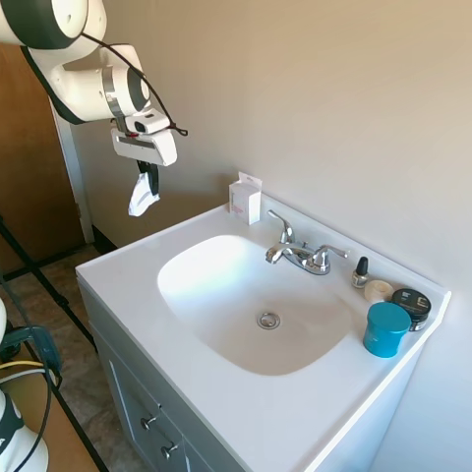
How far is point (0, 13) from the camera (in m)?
0.354
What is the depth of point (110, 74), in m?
0.729
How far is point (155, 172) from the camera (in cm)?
95.5
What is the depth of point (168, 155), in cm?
86.9
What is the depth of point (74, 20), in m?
0.390
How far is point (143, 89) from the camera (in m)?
0.764
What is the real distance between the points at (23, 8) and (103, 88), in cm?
39.0
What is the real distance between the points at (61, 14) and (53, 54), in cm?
22.6
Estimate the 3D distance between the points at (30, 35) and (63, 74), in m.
0.350
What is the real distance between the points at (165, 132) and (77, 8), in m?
0.477
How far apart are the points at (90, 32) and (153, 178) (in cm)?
44.6
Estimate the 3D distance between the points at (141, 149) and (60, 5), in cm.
54.5
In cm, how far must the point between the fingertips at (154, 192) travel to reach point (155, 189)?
1.5
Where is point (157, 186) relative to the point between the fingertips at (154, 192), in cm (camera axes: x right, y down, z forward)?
1.1, -1.4, -1.1
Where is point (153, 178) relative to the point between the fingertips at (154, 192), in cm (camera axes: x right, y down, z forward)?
0.6, -3.1, -3.4
